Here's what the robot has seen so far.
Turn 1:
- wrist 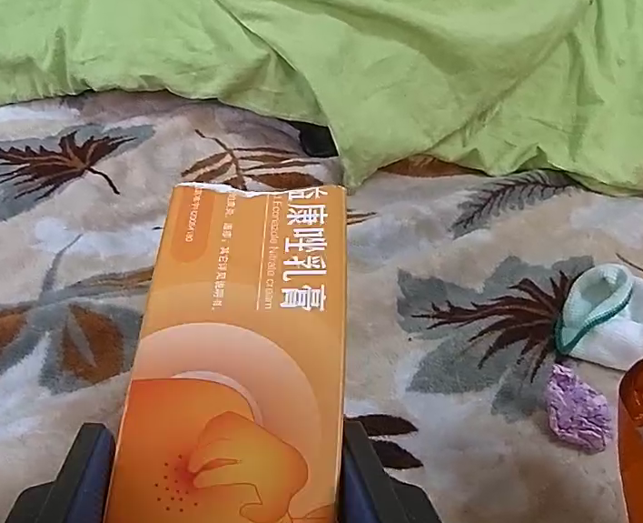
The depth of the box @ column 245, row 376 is 112 mm.
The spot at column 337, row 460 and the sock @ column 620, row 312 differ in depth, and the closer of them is the spot at column 337, row 460.
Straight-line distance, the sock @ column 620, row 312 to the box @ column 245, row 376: 243 mm.
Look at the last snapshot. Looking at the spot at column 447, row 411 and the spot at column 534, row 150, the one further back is the spot at column 534, row 150.
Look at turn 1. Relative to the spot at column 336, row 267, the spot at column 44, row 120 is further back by 293 mm.
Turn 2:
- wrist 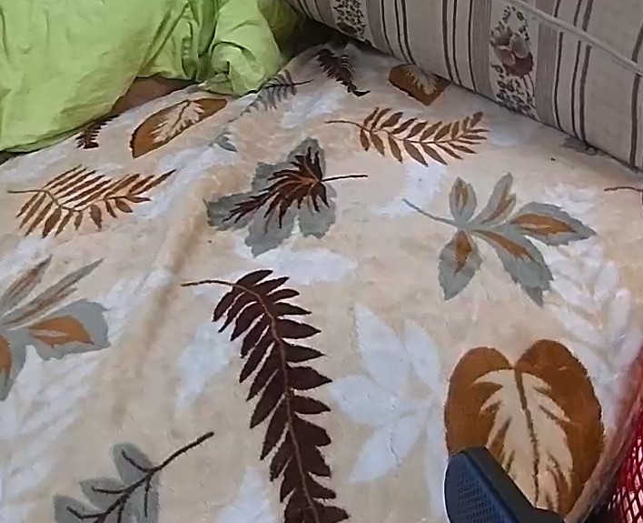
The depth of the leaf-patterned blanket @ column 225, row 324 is 338 mm.
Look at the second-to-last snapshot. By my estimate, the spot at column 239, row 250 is 129 mm from the camera.
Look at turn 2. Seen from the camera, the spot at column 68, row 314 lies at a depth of 356 mm.
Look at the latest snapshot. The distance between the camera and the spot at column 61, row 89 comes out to 627 mm.
